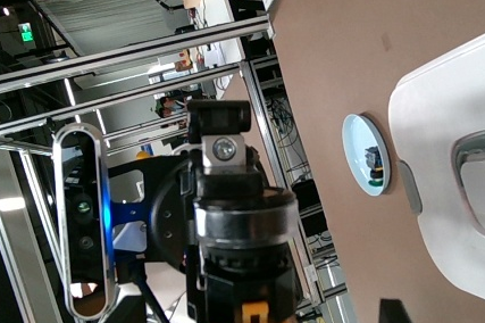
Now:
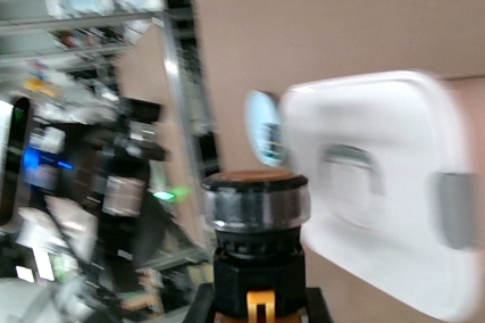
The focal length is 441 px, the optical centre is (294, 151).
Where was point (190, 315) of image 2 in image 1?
on the gripper
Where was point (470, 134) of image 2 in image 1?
out of view
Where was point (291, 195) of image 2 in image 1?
moved
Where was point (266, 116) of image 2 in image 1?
[368, 140]
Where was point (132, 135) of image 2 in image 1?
[203, 150]
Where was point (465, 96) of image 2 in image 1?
out of view
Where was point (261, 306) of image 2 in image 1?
moved
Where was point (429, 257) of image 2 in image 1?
out of view
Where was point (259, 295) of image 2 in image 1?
moved
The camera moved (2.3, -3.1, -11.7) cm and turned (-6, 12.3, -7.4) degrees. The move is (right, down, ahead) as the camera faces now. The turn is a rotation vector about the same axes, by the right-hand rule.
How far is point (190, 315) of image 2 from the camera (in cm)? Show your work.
Match in image 1: it moves with the camera, so can't triangulate
Estimated depth ≈ 13.6 cm
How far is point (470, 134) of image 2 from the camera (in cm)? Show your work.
Match in image 1: out of view, so can't triangulate
Estimated depth ≈ 36.5 cm
